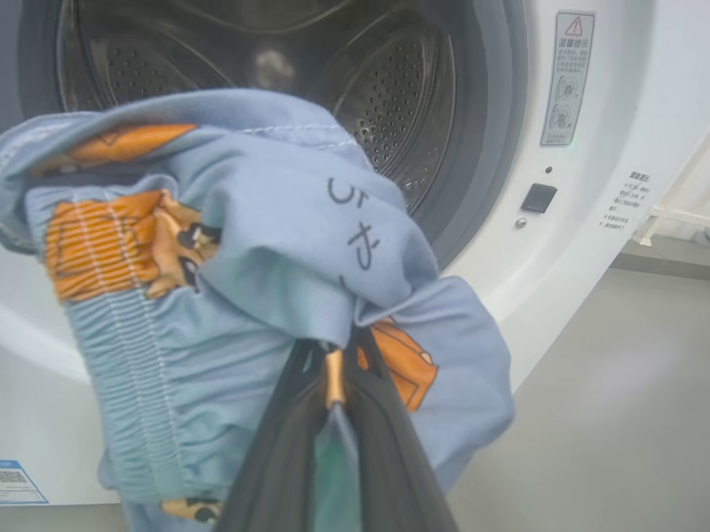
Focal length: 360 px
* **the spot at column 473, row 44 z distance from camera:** 20.7 centimeters
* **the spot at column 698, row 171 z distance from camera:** 112.6 centimeters
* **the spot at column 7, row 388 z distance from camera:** 26.8 centimeters
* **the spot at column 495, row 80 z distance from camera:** 21.4 centimeters
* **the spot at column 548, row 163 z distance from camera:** 25.9 centimeters
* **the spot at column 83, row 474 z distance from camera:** 35.7 centimeters
